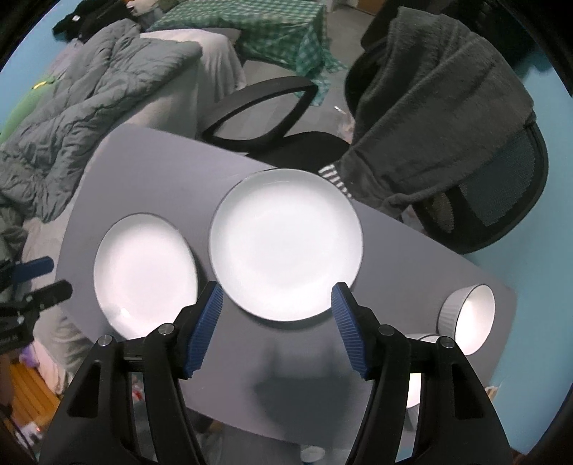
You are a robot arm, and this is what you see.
Input: what's the real distance point (389,290) to point (437,277)
Report lengths in m.
Output: 0.092
Input: How far is point (218,97) away from point (301,333)? Report lengths in m.
Output: 1.045
Input: What's the depth of point (389,290) in this frame? Report lengths in m.
Output: 0.263
Input: Tell me the distance from the viewpoint to point (218,97). Report lengths in m.
Output: 0.890
Input: What's nearer the camera in this picture, point (437,277) or point (187,402)?
Output: point (187,402)
Input: Now find how far point (208,371) is from point (187,402). Report lengths in m.
Output: 0.077
Input: distance camera point (208,371)
Report lengths in m.
Output: 0.241
Input: Could you estimate how far point (301,333) is from the camera? Report lengths in m.
Output: 0.253
